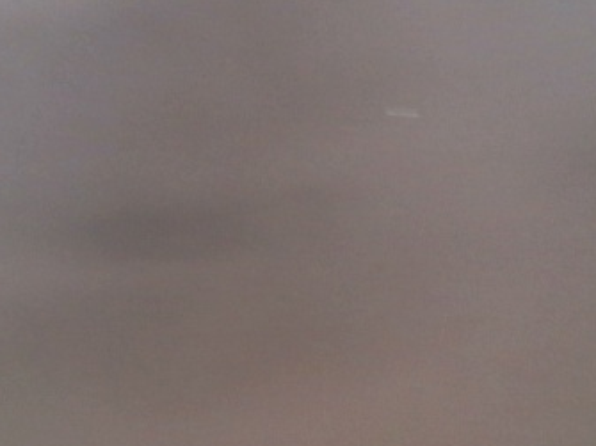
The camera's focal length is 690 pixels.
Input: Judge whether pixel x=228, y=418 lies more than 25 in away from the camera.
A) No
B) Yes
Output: A
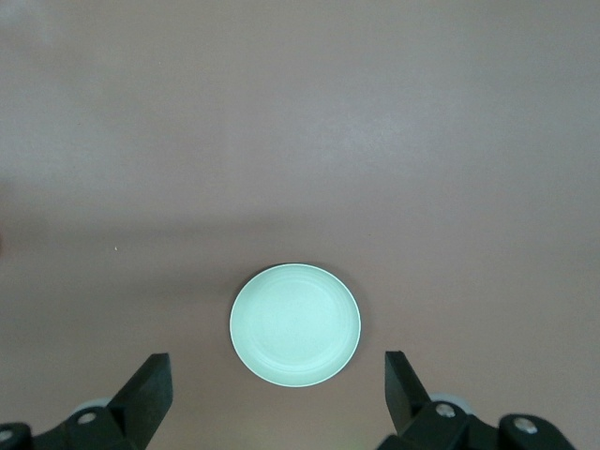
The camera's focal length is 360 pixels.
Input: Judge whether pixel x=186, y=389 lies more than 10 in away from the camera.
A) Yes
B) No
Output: A
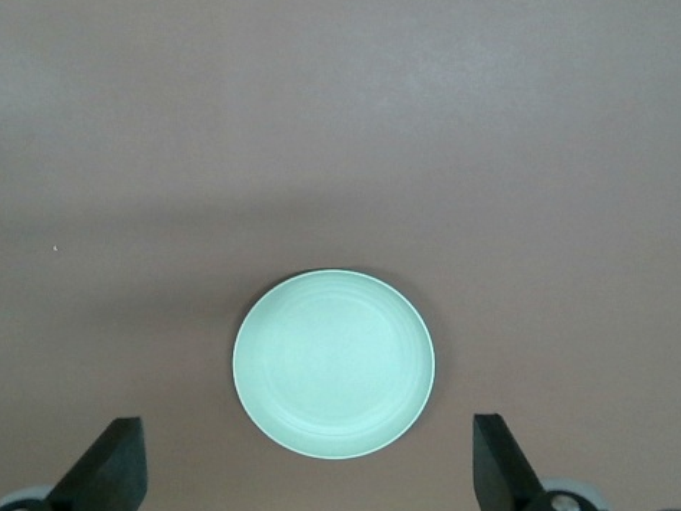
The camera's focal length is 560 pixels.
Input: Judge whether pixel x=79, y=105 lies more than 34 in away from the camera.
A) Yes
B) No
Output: B
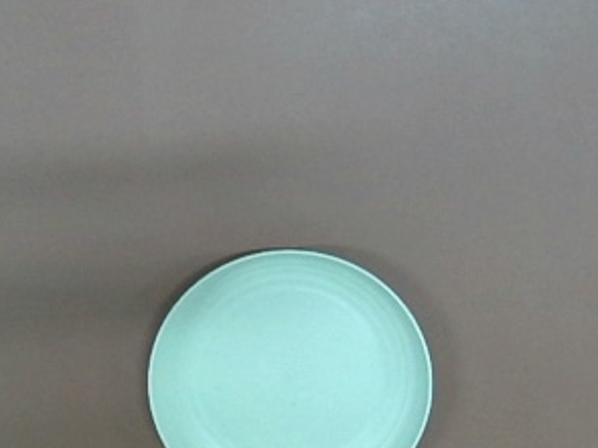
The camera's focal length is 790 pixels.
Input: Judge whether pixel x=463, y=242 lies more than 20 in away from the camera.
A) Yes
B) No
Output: A
